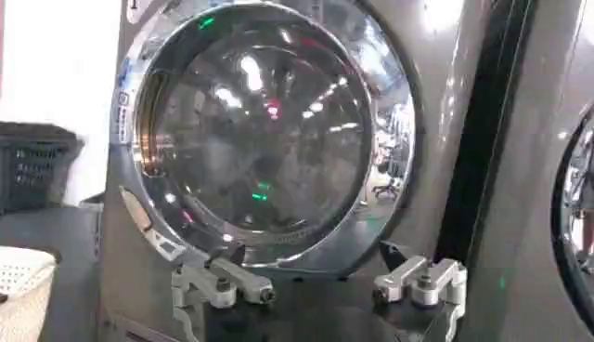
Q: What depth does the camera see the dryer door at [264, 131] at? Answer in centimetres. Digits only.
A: 59.2
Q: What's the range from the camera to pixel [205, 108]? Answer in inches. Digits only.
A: 24.5
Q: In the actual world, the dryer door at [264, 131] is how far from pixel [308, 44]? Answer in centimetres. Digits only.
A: 17.6
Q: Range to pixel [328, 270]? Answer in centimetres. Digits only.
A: 54.5
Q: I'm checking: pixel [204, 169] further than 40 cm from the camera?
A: yes
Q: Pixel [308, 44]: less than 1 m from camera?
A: yes
